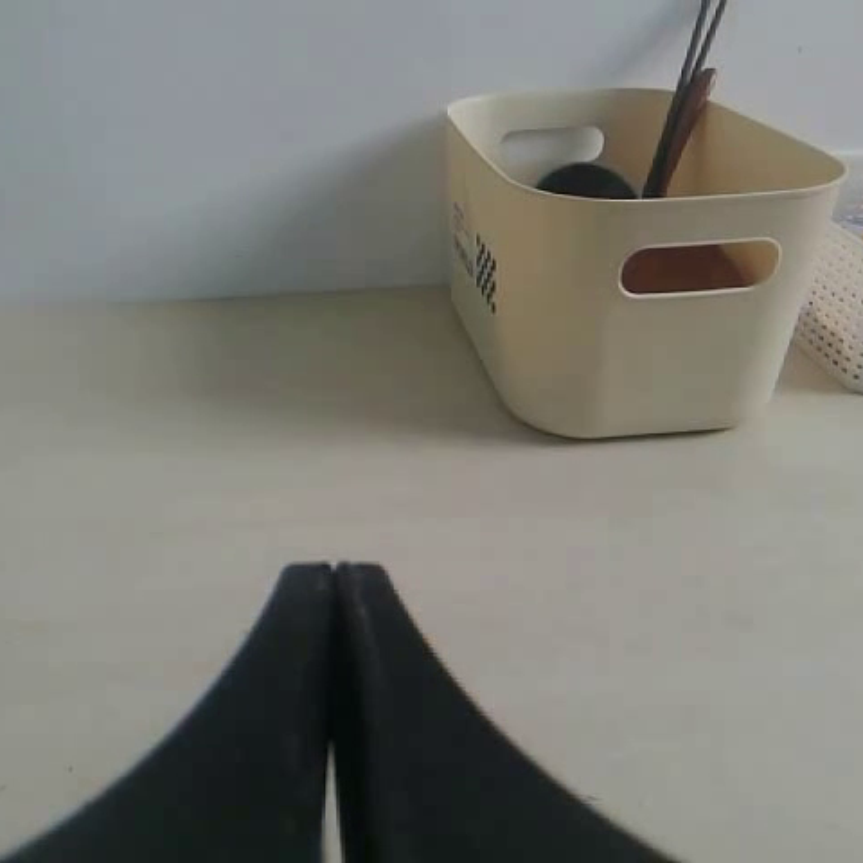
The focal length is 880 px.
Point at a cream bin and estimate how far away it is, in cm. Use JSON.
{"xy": [626, 333], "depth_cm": 45.5}
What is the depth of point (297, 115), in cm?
62.4
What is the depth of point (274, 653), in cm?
9.0
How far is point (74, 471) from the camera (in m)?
0.492
